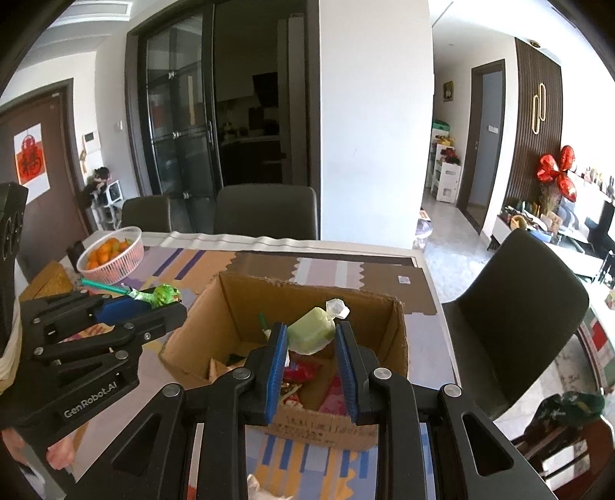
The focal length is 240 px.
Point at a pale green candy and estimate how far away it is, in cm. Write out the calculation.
Pixel: (311, 330)
Edges: (307, 312), (329, 343)
Apparent size = √((329 - 307)² + (343 - 312)²) = 38 px
Actual size ≈ 2.0 cm
Distance from the camera = focal length × actual size / apparent size = 240 × 2.0 / 38 = 12.6 cm
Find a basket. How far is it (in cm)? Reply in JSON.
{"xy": [112, 256], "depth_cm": 52.0}
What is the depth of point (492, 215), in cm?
194.6
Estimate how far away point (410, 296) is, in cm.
47.6
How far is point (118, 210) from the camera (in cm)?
157.6
